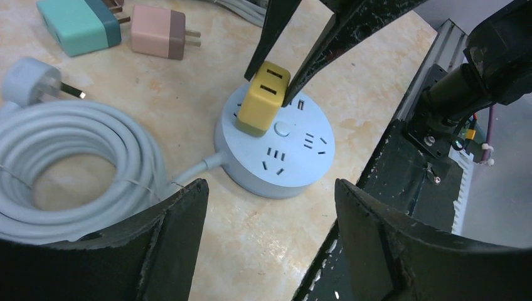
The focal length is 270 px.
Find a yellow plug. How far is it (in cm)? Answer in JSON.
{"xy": [265, 96], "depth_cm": 18.8}
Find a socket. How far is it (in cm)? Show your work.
Position in the image: (280, 161)
Endpoints: (215, 133), (334, 153)
Size in pixels = √((334 - 215)² + (153 - 133)²) = 121 px
Actual size ≈ 10.8 cm
Distance = focal length · actual size / size in pixels = 270 · 10.8 / 121 = 24.1 cm
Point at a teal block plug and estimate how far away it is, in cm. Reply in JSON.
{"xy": [82, 23], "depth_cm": 21.3}
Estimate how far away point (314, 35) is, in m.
0.371
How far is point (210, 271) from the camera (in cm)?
19.7
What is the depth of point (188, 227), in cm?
11.5
